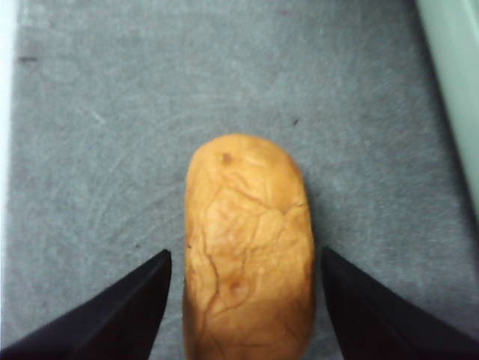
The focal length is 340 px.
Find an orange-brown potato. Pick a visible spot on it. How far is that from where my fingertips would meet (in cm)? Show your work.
Where the fingertips would meet: at (248, 260), depth ≈ 12.3 cm
Orange-brown potato: at (248, 301), depth ≈ 10.6 cm
Ahead = object depth - fingertip depth = 10.6 - 12.3 = -1.7 cm
Right of the fingertips ≈ 0.0 cm
Down from the fingertips ≈ 0.9 cm
Distance = √(ahead² + right² + down²) = √((-1.7)² + 0.0² + 0.9²) = 1.9 cm
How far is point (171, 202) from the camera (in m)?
0.16
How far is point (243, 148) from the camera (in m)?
0.13
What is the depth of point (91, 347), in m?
0.07
